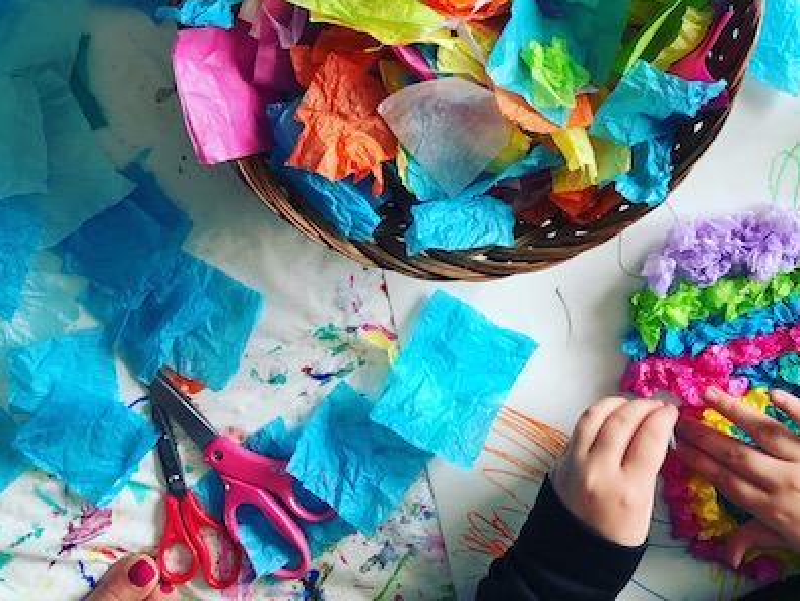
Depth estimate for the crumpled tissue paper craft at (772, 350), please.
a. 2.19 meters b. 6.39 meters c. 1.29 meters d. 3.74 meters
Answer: c
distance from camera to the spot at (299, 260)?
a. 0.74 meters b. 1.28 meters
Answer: b
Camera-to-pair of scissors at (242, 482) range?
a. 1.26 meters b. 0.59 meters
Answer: a
